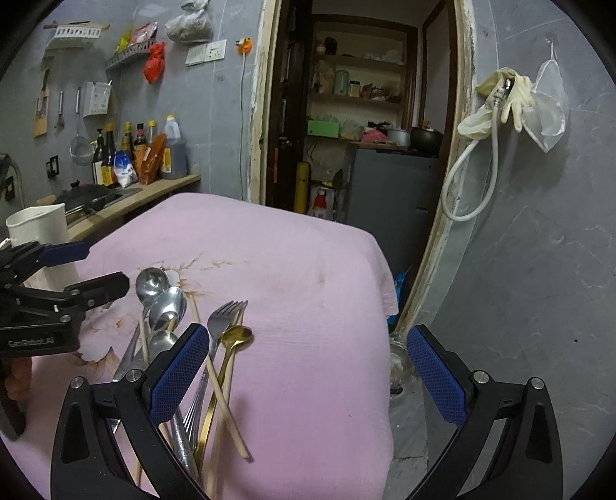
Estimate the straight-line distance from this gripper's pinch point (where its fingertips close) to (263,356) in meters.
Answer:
0.082

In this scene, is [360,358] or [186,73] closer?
[360,358]

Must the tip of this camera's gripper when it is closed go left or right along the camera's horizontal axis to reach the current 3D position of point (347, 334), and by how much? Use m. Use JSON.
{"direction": "right", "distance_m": 0.038}

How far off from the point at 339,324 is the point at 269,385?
93 mm

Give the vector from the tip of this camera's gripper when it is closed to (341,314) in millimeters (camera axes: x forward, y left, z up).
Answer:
(106, -36, -23)

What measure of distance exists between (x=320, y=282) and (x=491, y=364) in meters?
0.616

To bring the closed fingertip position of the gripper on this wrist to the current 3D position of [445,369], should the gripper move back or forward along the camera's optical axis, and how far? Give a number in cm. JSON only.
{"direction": "back", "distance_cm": 6.1}

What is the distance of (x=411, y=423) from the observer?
0.735 meters

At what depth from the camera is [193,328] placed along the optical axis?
97 mm

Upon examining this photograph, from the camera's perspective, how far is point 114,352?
0.512 ft

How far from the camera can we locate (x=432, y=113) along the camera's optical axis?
1.207 meters

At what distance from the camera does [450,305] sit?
817mm

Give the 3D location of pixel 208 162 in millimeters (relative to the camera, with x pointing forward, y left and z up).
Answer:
(803, 370, 360)

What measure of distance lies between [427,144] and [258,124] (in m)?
0.846

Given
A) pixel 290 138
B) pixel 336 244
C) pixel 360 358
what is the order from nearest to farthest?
pixel 360 358 < pixel 336 244 < pixel 290 138

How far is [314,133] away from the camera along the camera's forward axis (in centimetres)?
171.5

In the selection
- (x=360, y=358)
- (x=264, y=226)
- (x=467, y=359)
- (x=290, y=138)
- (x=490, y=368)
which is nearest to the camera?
(x=360, y=358)

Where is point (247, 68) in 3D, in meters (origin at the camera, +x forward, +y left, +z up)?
(0.611, 0.201, 0.656)

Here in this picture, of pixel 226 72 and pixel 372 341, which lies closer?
pixel 372 341

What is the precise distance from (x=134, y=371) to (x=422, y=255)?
1.048 metres

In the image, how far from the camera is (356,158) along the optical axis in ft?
3.408

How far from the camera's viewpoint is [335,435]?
127 millimetres

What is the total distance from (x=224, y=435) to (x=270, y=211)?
1.345ft

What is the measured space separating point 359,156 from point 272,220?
791 millimetres

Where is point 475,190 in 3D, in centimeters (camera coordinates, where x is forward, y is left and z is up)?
(66.0, -60.3, 23.6)

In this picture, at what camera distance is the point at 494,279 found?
1.823 feet

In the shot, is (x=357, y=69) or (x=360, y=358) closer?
(x=360, y=358)
